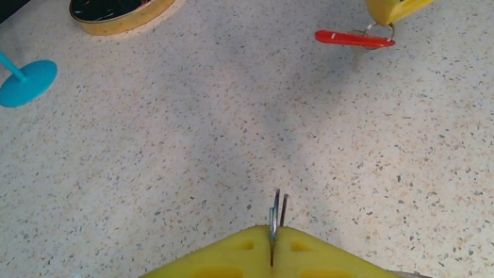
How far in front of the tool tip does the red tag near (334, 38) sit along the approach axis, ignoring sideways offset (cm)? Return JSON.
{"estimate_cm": 15.1}
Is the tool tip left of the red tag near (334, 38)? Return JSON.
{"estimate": true}
